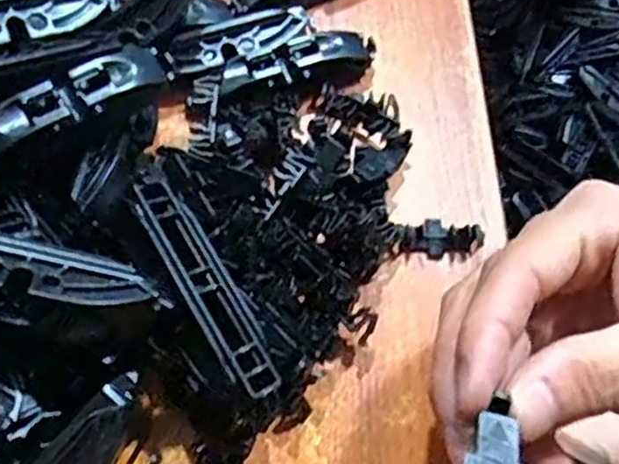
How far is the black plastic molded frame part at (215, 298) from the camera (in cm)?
21.0
